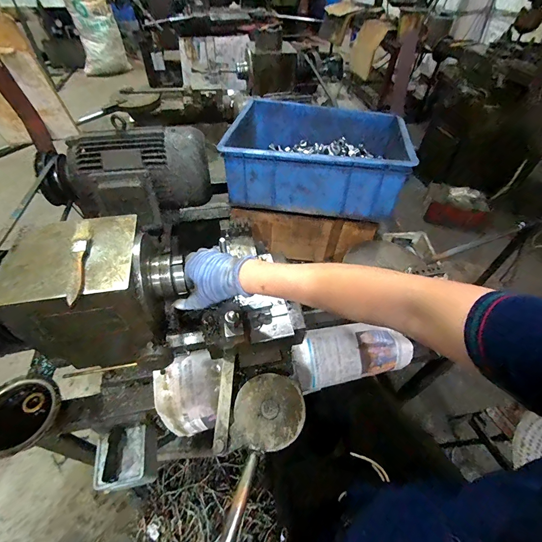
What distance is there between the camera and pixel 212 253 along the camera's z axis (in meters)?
0.44

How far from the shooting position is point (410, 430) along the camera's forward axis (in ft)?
1.97

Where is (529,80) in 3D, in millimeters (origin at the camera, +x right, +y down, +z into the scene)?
(1360, -1003, 1564)

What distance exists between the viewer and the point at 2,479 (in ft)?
3.67

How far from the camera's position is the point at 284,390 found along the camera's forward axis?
438 millimetres

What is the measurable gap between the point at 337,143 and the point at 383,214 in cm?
27.8

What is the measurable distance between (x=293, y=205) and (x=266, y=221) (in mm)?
89

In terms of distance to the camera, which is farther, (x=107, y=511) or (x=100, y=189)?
(x=107, y=511)

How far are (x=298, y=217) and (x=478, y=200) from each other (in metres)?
1.93

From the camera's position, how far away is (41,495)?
3.398 ft

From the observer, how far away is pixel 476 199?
6.757ft

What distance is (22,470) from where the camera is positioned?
3.686ft

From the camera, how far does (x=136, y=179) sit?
2.045 ft

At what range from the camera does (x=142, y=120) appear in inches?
47.35

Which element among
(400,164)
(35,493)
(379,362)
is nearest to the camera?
(400,164)

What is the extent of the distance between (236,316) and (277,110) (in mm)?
623

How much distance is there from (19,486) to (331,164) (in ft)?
5.01

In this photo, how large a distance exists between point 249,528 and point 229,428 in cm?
84.8

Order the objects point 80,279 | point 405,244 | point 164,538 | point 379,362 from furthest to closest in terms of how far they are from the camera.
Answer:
point 164,538 → point 405,244 → point 379,362 → point 80,279

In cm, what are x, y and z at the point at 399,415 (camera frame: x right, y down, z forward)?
(27.0, 30.1, 62.2)

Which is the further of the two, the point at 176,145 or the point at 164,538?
the point at 164,538

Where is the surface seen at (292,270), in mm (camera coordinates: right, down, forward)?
(28, -1, 388)
